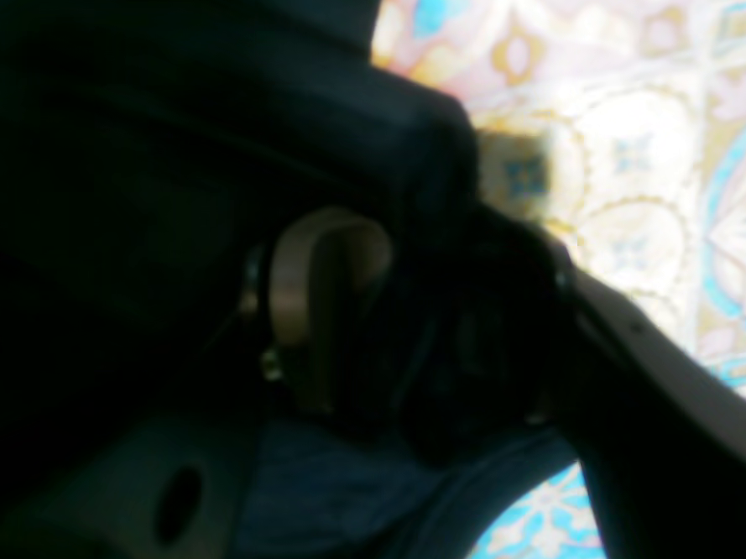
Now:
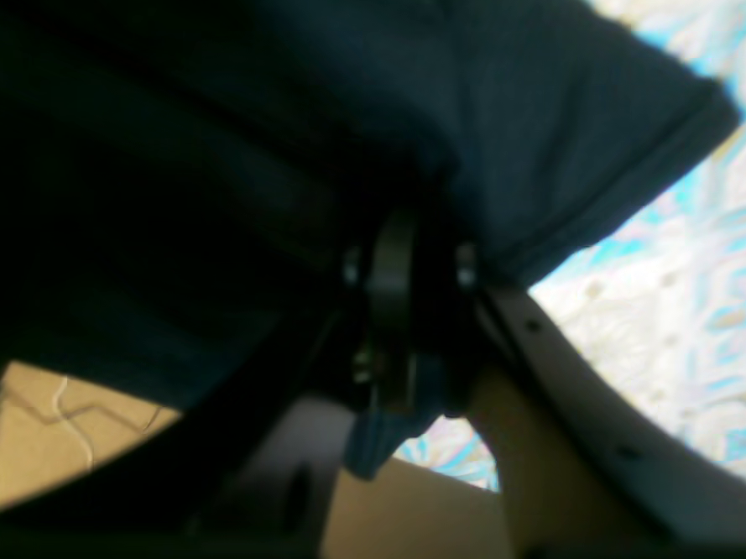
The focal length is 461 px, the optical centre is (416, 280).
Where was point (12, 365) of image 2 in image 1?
out of view
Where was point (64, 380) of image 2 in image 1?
out of view
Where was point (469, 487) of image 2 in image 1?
out of view
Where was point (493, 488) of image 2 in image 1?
out of view
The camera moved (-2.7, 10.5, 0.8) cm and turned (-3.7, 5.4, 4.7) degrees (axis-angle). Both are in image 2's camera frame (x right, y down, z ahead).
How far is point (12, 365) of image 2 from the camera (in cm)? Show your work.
Match in image 1: out of view, so can't triangulate
Depth: about 15.4 cm
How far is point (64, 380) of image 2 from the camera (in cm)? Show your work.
Match in image 1: out of view, so can't triangulate
Depth: about 15.9 cm
